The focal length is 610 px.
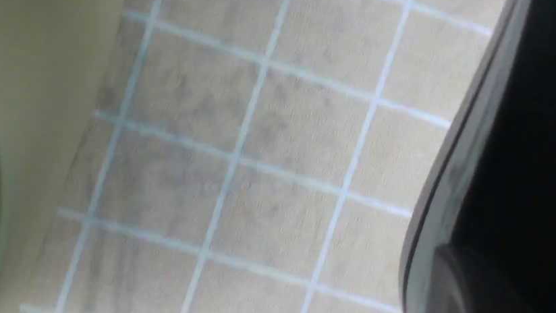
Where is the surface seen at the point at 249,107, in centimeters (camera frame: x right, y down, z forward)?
(-1.2, -2.0, 25.2)

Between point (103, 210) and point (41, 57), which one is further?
point (103, 210)

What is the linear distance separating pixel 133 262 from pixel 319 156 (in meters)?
0.089

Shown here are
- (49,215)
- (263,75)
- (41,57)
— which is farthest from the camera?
(263,75)

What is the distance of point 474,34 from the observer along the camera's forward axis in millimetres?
265

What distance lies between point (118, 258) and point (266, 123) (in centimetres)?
8.2

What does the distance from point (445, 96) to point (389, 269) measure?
0.255 feet

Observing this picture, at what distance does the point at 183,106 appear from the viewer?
247 millimetres

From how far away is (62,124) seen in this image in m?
0.206

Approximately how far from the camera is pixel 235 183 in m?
0.253

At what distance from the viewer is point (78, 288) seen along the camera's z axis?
246mm

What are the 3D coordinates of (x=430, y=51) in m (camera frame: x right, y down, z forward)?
(0.064, -0.044, 0.263)

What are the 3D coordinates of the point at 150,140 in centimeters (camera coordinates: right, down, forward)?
(-5.2, -0.6, 24.6)

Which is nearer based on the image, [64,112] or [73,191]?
[64,112]

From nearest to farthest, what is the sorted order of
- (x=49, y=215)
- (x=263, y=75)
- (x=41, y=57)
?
(x=41, y=57) < (x=49, y=215) < (x=263, y=75)

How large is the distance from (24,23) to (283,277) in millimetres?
145

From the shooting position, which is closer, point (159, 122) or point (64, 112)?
point (64, 112)

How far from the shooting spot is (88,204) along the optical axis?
24.4 cm

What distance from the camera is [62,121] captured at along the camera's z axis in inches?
8.08

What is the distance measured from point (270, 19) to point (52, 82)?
96 mm

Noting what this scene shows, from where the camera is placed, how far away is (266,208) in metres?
0.256

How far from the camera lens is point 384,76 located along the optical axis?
26.0 cm

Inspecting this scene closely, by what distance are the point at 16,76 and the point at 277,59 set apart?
0.357 feet
